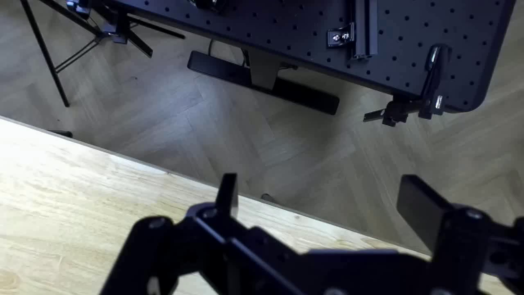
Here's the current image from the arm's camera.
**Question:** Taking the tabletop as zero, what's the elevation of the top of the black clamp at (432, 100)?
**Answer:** The top of the black clamp at (432, 100) is 9.9 cm above the tabletop.

